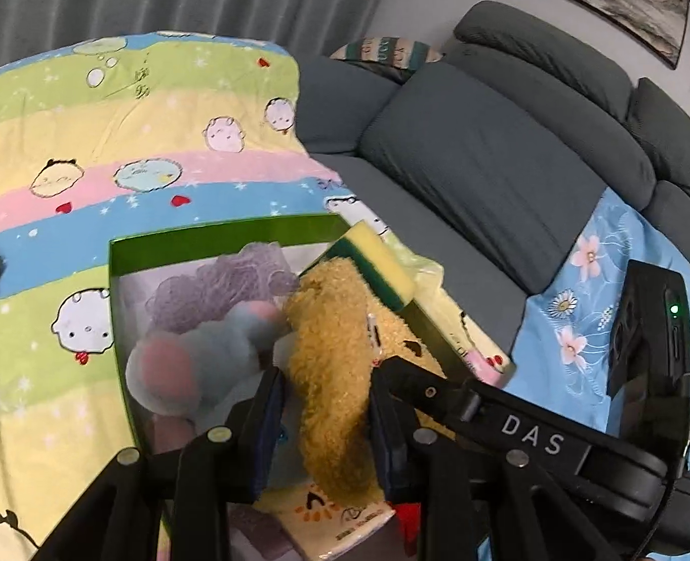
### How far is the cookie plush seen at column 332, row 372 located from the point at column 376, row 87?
86.1 centimeters

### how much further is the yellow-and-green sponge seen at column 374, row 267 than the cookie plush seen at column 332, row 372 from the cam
9.9 centimeters

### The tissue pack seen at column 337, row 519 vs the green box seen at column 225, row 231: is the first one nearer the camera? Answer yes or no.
yes

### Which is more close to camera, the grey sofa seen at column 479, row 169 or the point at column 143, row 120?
the point at column 143, row 120

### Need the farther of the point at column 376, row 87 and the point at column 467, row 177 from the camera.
the point at column 376, row 87

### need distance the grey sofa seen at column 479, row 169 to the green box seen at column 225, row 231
54.5 centimeters

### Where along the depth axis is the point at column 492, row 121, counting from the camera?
58.2 centimeters

